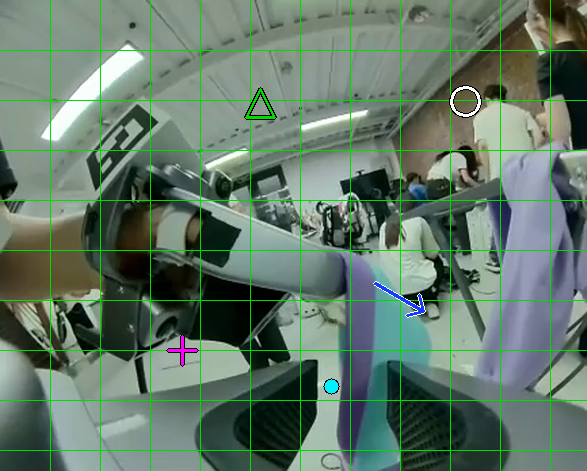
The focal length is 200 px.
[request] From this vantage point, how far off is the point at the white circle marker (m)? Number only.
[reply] 2.01
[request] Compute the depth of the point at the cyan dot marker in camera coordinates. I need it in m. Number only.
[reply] 0.97
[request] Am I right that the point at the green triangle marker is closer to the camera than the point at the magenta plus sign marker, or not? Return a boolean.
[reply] false
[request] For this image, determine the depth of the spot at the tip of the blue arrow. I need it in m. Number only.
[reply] 1.26
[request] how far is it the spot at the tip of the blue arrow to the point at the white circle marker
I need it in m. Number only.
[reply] 3.02
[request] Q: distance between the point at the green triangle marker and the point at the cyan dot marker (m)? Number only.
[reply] 3.61
